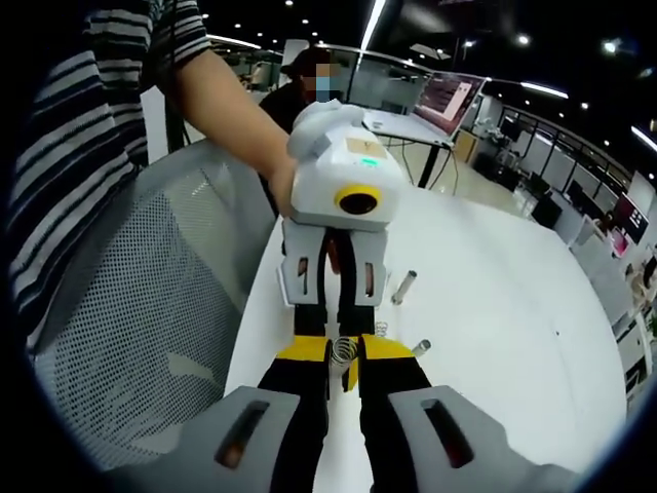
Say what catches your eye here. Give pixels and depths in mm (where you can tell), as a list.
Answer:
- mesh chair (133, 307)
- spring (345, 350): 119 mm

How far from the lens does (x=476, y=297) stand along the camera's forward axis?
0.309 metres

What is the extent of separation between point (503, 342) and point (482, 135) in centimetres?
517.7

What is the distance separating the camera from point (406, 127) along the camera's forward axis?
1.885 feet

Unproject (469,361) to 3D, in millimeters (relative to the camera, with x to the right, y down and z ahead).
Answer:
(177, 155, 220)

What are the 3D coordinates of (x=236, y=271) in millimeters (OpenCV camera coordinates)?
(-136, 37, 274)

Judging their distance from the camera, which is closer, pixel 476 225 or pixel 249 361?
pixel 249 361

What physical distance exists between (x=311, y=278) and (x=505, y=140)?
525.5cm

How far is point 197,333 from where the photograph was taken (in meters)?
0.189

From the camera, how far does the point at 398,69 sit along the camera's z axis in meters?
3.733

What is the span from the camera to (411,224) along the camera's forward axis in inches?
17.27

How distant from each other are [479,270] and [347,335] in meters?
0.352

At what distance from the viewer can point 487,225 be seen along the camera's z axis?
1.705 ft

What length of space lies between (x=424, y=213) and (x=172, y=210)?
19.35 inches

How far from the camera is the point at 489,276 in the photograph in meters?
0.353

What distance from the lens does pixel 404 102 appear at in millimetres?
4179

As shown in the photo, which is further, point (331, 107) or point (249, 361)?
point (249, 361)

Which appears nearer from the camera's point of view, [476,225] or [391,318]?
[391,318]
